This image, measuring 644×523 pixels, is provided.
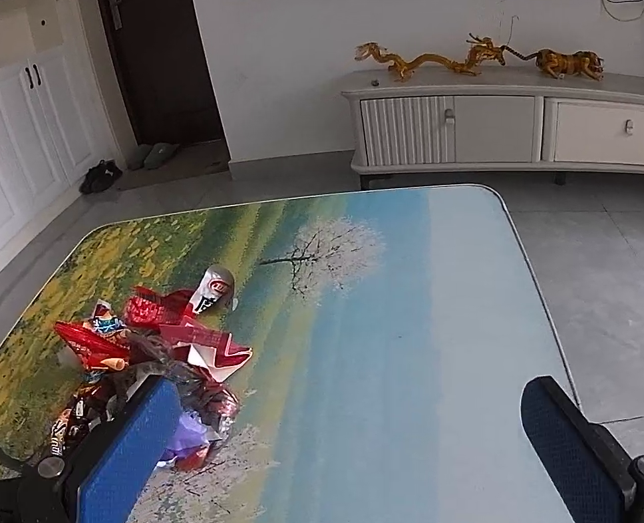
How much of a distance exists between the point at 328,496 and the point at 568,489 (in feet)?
0.566

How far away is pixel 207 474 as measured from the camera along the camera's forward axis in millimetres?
234

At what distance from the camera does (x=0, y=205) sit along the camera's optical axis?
1.605m

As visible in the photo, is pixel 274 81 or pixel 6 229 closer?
pixel 274 81

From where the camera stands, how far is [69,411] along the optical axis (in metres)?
0.246

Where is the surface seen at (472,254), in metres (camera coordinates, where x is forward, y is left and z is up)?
(0.364, -0.140, 0.007)

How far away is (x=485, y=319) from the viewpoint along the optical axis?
0.298m

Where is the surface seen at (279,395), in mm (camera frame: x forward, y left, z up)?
(279, 31, -95)

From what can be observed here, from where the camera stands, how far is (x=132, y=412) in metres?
0.090

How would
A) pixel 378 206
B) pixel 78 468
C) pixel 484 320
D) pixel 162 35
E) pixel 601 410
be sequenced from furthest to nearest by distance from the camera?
1. pixel 162 35
2. pixel 601 410
3. pixel 378 206
4. pixel 484 320
5. pixel 78 468

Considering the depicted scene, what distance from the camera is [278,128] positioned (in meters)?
1.626

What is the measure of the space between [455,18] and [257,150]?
3.211 feet

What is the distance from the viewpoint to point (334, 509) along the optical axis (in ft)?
0.670

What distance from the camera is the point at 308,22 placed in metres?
1.324

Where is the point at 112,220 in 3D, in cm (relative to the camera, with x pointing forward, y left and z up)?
(182.0, 103.4, 20.0)

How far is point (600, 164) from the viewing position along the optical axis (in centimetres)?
114.6

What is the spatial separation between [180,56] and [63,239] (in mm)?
1210

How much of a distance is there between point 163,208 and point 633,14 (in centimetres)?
216.1

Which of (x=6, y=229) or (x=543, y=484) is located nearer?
(x=543, y=484)

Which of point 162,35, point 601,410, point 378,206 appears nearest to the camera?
point 378,206

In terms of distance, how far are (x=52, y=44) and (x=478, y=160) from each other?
247.7 centimetres

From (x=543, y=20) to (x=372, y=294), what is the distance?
1.409 metres

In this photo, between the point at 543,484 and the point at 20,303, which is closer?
the point at 543,484
